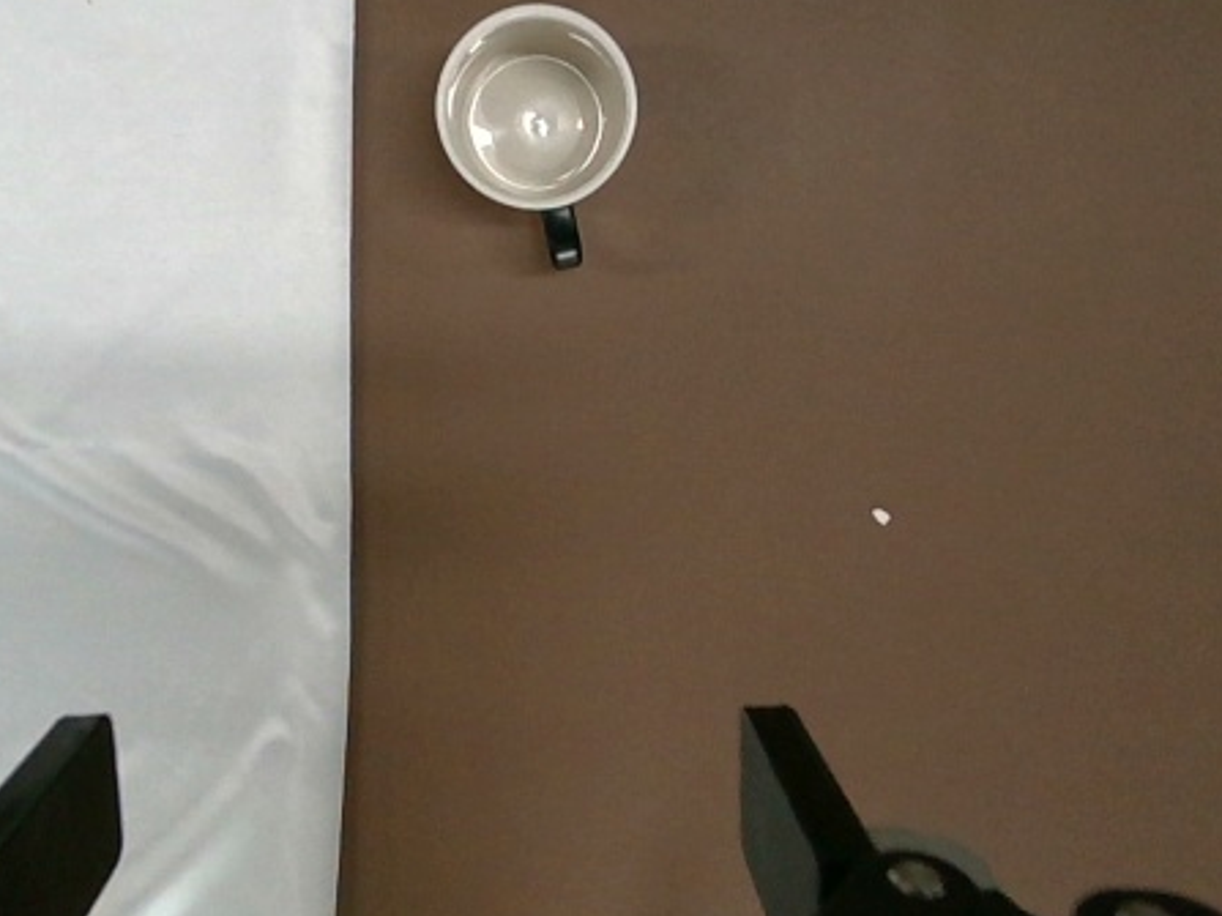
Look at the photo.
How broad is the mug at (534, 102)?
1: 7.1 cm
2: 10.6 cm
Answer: 2
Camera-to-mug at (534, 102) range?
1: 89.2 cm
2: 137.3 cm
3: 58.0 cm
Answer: 3
